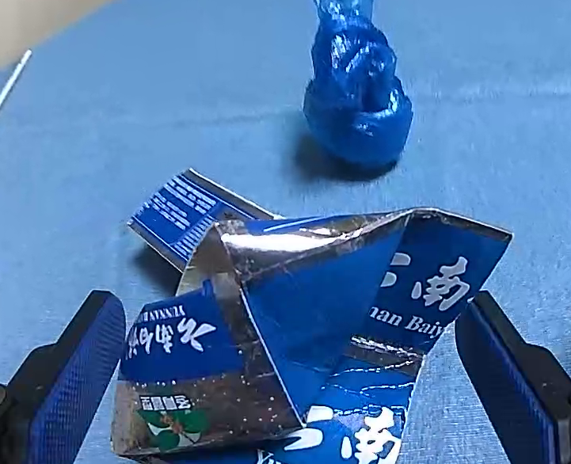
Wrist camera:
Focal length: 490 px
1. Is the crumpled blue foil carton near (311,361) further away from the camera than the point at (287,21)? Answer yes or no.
No.
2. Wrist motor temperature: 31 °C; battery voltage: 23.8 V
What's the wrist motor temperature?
31 °C
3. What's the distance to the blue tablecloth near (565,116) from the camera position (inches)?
The blue tablecloth near (565,116) has a depth from the camera of 12.2 inches.
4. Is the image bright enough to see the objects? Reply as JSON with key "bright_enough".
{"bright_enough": true}
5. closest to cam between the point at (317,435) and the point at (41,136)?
From the camera's viewpoint, the closer of the point at (317,435) and the point at (41,136) is the point at (317,435).
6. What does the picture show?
Two gripper jaws are around a crumpled, shiny blue carton on a blue cloth, with a knotted blue plastic bag behind it.
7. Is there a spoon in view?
No, there isn't.
